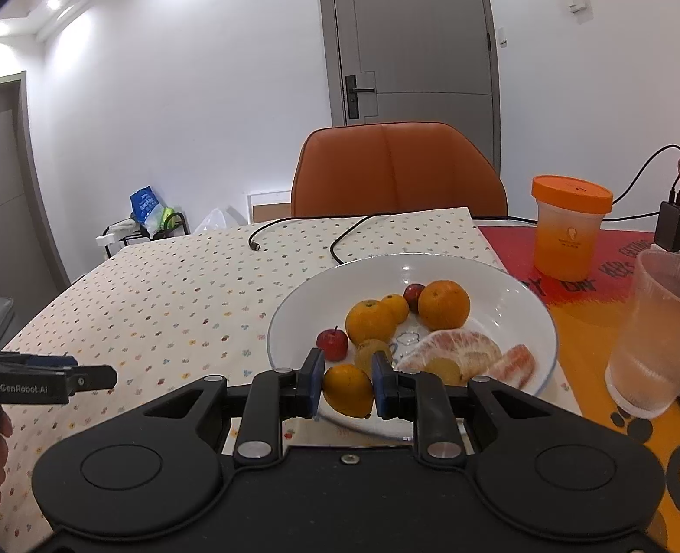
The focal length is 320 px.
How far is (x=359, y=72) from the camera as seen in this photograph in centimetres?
140.8

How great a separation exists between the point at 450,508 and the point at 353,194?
2.076 feet

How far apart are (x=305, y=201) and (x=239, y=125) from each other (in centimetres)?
133.4

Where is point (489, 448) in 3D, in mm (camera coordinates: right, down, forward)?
(29, 34, 53)

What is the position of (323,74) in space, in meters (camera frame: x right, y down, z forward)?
(-0.090, -1.041, 1.439)

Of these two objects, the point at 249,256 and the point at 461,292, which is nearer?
the point at 461,292

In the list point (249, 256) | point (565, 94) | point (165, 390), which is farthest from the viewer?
point (565, 94)

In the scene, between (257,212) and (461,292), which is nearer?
(461,292)

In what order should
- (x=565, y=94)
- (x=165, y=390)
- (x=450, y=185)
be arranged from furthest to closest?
1. (x=565, y=94)
2. (x=450, y=185)
3. (x=165, y=390)

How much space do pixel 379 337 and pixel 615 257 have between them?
390 millimetres

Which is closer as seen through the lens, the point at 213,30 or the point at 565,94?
the point at 565,94

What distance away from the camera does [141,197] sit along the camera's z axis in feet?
5.483

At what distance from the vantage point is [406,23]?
1.248m

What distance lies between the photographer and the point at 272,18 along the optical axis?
1296mm

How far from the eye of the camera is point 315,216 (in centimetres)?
59.0

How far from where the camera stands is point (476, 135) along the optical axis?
1481 millimetres

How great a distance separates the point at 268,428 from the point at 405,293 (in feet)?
0.741

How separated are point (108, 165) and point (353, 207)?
210.9 cm

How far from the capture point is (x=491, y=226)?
47.2cm

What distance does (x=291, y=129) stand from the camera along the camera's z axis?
1.593 m

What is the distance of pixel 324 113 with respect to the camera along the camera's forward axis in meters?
1.537

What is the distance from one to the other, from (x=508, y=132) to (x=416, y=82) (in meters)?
0.529

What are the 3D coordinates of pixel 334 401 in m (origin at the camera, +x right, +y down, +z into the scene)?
(-0.002, 0.048, 0.118)
